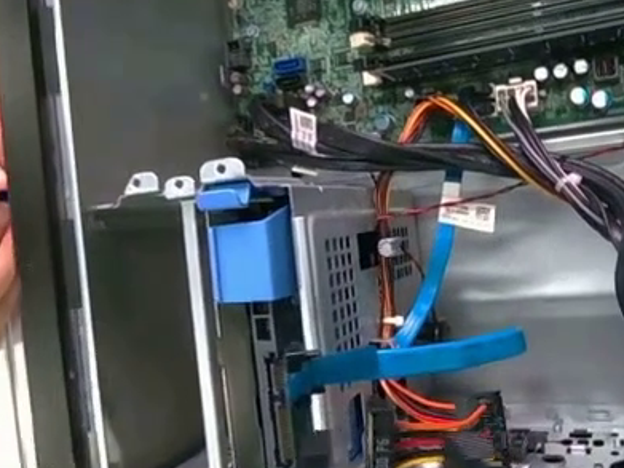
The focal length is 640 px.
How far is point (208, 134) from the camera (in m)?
0.336
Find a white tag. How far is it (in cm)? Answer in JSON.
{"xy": [474, 216], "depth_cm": 27.9}
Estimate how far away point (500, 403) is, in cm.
20.0
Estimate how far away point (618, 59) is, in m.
0.288
